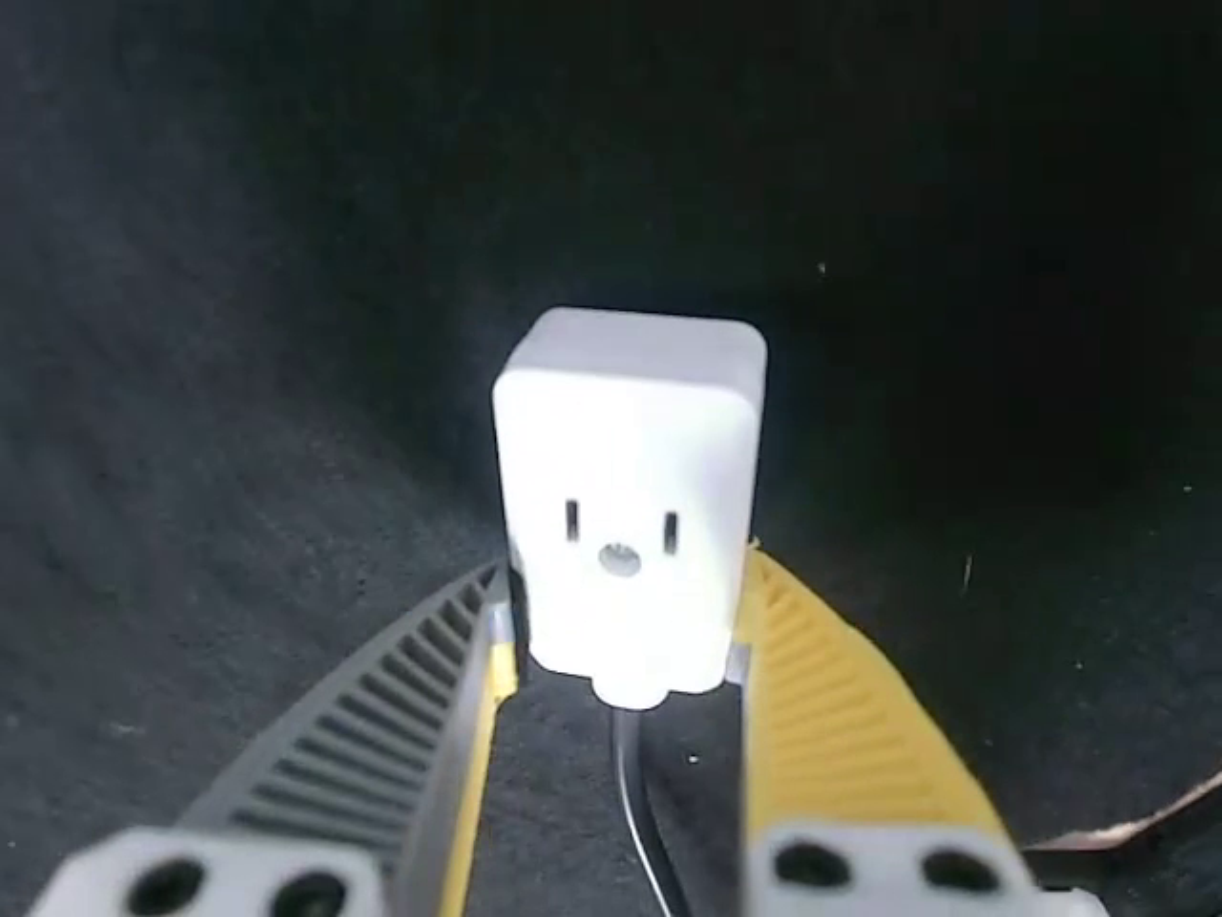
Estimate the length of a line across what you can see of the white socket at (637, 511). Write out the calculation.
Actual size ~ 3.1 cm
Edge pixels: (503, 501), (749, 521)
Apparent size = sqrt((749 - 503)**2 + (521 - 501)**2) = 247 px
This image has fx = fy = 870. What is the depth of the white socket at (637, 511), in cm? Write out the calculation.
Distance = focal length * actual size / apparent size = 870 * 3.1 / 247 = 10.9 cm
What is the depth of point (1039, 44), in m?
0.100
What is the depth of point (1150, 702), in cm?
16.6
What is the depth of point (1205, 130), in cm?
10.6
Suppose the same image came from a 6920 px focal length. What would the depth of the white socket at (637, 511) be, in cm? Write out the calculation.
Distance = focal length * actual size / apparent size = 6920 * 3.1 / 247 = 86.9 cm
